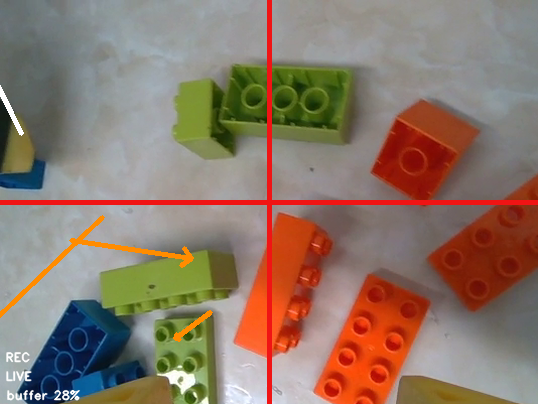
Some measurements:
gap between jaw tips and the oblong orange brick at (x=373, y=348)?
9.9 cm
